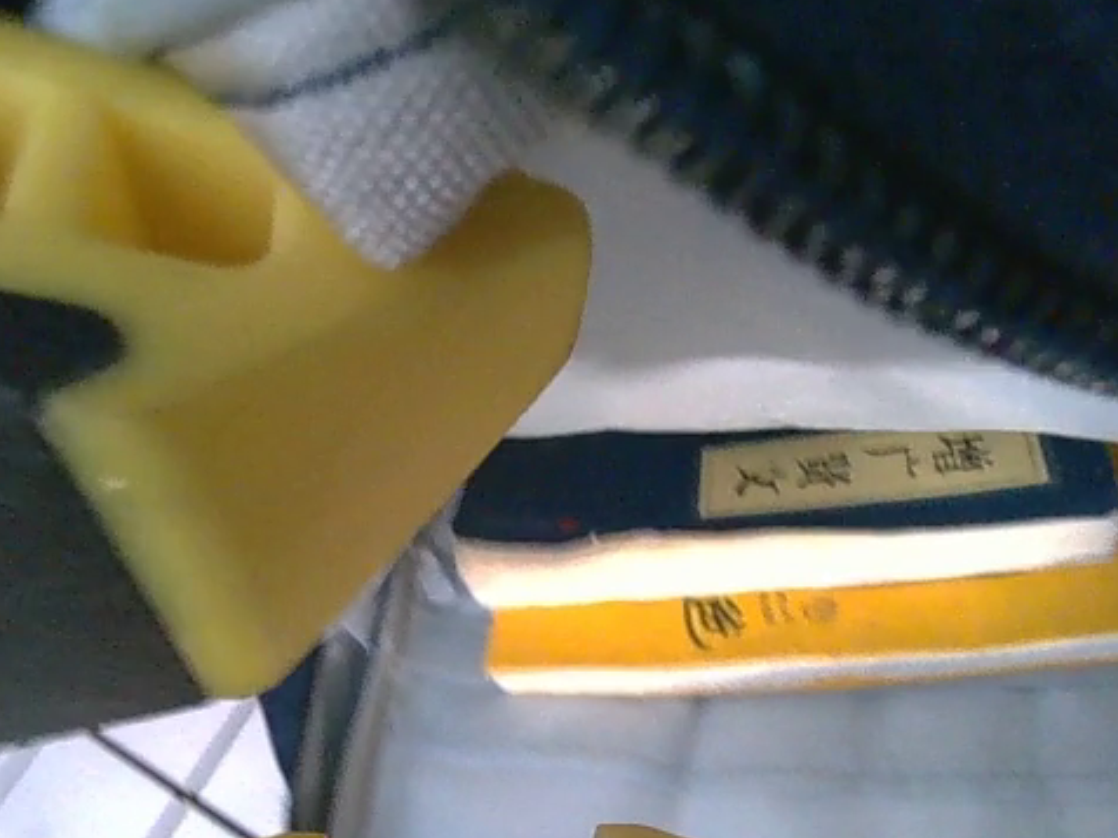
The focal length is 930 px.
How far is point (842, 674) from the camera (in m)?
0.272
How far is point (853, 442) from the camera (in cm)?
26.5
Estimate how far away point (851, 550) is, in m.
0.257
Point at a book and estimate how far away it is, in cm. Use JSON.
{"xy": [602, 515], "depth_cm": 28.9}
